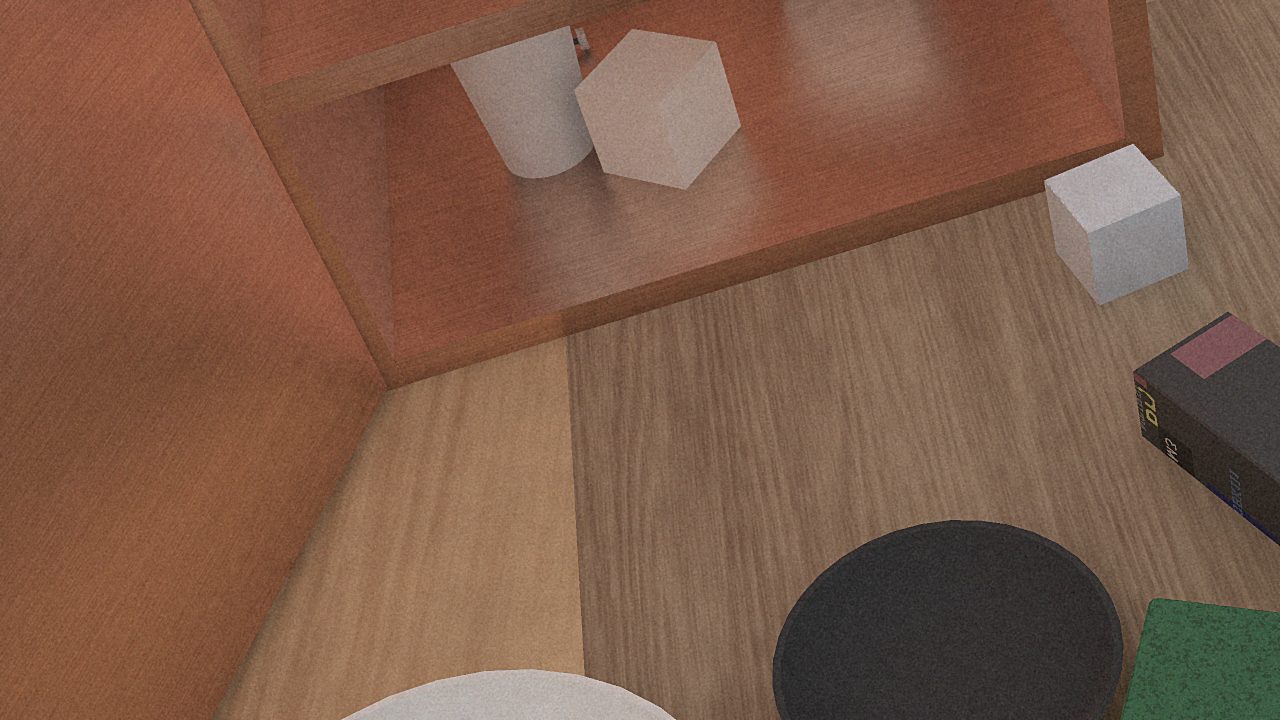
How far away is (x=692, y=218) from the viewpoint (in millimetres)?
870

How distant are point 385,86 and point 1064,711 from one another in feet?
1.829

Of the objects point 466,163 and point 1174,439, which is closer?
point 1174,439

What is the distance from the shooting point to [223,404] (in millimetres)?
749

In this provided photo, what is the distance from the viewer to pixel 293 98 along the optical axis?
0.760 meters

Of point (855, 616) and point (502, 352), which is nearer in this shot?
point (855, 616)

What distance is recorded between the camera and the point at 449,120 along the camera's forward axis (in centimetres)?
98.8

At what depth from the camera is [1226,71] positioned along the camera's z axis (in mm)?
865

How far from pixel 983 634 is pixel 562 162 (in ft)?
1.171

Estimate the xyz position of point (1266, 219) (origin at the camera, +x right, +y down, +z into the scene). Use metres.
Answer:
(0.263, -0.059, 0.787)

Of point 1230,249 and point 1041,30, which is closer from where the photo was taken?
point 1230,249

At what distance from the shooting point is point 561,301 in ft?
2.798

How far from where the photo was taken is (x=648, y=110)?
861mm

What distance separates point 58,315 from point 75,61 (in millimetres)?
90

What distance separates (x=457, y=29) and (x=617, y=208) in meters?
0.167

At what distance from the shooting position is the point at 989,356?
2.541 ft

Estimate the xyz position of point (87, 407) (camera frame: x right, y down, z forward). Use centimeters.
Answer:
(-19.8, 1.7, 67.4)
